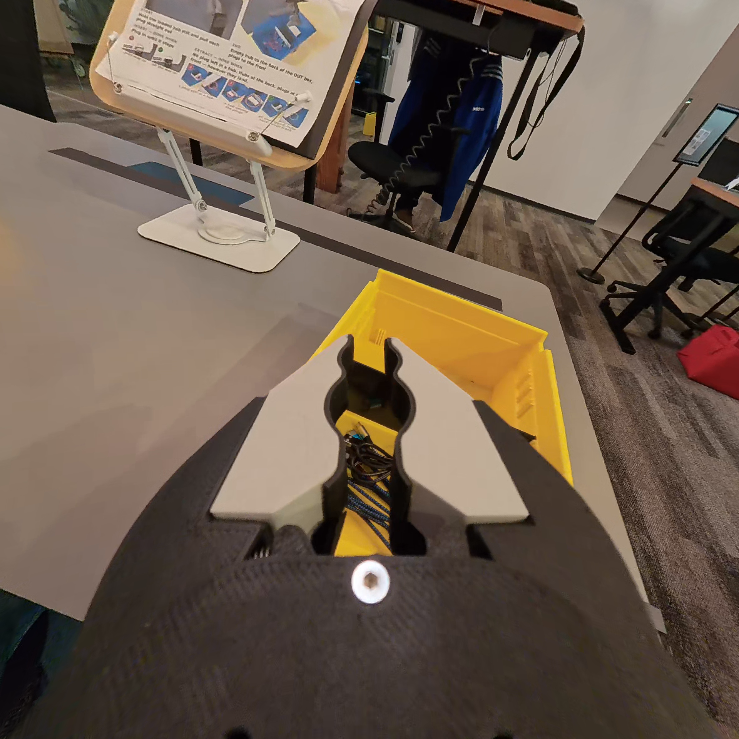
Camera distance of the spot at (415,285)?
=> 371 millimetres
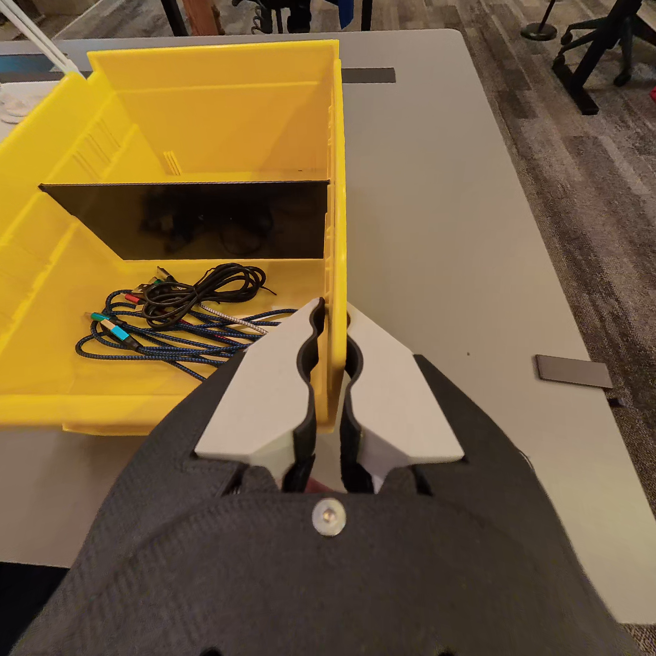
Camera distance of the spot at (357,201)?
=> 286 millimetres
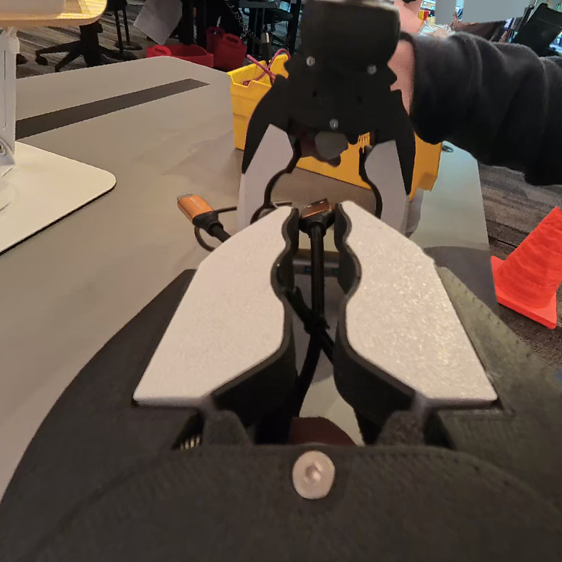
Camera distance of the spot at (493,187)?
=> 2175 millimetres
